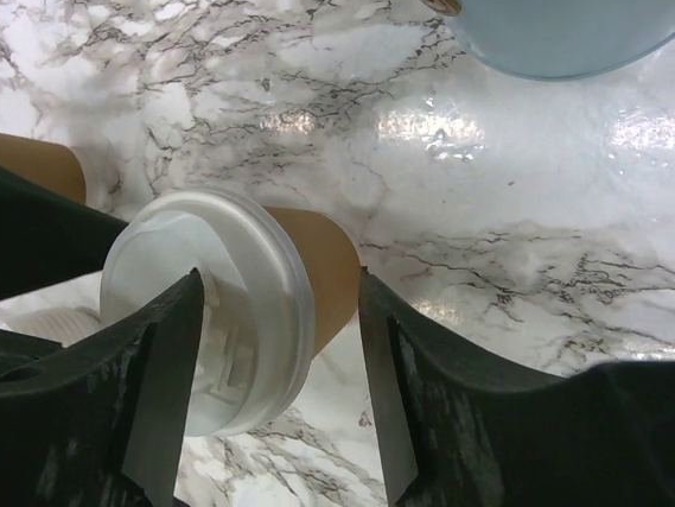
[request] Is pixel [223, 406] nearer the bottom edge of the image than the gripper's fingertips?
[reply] Yes
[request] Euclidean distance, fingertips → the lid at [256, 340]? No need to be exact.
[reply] 0.02 m
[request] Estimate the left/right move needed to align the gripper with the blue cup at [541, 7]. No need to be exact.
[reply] Right by 0.07 m
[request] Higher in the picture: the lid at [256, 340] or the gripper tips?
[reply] The gripper tips
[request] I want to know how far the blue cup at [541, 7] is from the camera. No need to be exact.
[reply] 0.11 m
